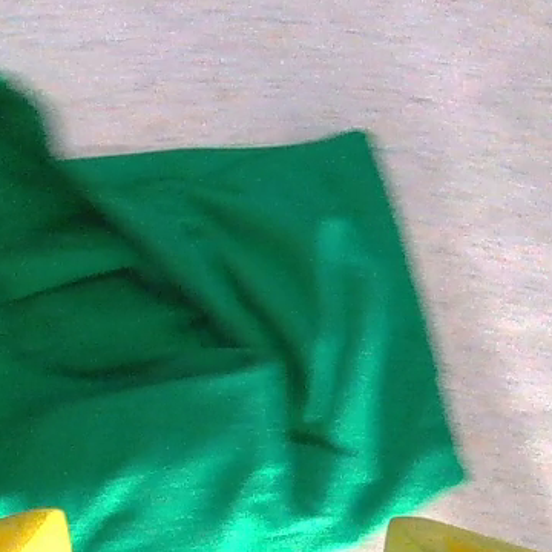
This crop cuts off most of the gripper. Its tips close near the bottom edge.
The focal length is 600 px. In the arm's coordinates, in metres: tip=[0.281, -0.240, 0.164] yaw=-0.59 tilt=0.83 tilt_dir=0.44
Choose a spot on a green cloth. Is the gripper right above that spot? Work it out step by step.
Green cloth: pixel (167, 347)
Going straight down, the gripper lands at: (79, 507)
Offset right in the picture ~ 0.038 m
Offset up in the picture ~ 0.052 m
Picture right, in the arm's axes = (cos(yaw), sin(yaw)) = (cos(-0.59), sin(-0.59)) = (0.831, -0.556)
Picture up, in the arm's axes = (-sin(yaw), cos(yaw)) = (0.556, 0.831)
Move = offset right * picture right + offset up * picture up = 0.038 * (0.831, -0.556) + 0.052 * (0.556, 0.831) = (0.060, 0.022) m
Goal = tip + move = (0.281, -0.240) + (0.060, 0.022) = (0.341, -0.218) m
Distance to move = sqrt(0.060**2 + 0.022**2) = 0.064 m
Lined up (within 0.02 m)? 0.064 >= 0.02, so no
